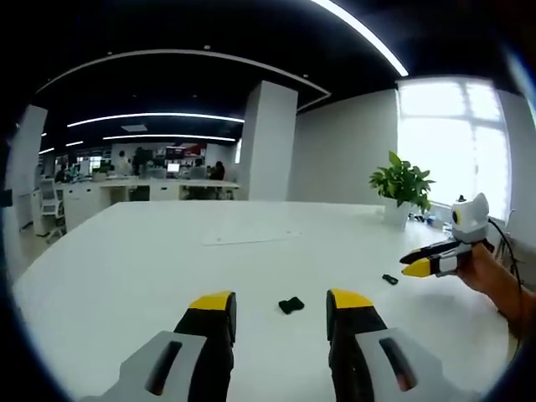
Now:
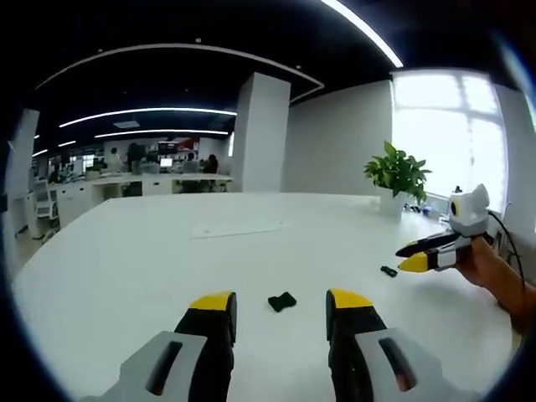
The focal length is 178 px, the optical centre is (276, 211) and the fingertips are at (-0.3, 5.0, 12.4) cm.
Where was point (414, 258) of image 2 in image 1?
[417, 264]
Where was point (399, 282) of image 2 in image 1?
[401, 289]
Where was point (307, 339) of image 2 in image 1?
[312, 342]
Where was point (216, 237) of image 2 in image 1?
[225, 244]
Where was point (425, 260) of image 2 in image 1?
[427, 266]
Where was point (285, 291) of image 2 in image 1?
[294, 296]
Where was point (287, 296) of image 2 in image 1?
[296, 300]
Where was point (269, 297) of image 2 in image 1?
[279, 301]
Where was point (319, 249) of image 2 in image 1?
[324, 257]
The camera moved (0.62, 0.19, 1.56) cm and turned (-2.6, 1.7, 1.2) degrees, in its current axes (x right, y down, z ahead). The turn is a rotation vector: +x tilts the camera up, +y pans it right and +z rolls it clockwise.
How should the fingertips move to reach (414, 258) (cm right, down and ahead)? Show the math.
Same point in image 1: (417, 264)
Lens distortion: too large to triangulate
Depth by eye ≈ 19.8 cm
Right of the camera ≈ 20.6 cm
Down from the camera ≈ 7.0 cm
Offset = (right, down, depth) − fingertips = (20.6, 7.0, 19.8) − (-0.3, 5.0, 12.4) = (20.9, 2.0, 7.4) cm
Between the fingers? no
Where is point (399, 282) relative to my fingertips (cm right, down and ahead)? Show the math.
Same point in image 1: (401, 289)
Lens distortion: too large to triangulate
Depth by eye ≈ 21.5 cm
Right of the camera ≈ 19.4 cm
Down from the camera ≈ 11.3 cm
Offset = (right, down, depth) − fingertips = (19.4, 11.3, 21.5) − (-0.3, 5.0, 12.4) = (19.7, 6.3, 9.1) cm
Between the fingers? no
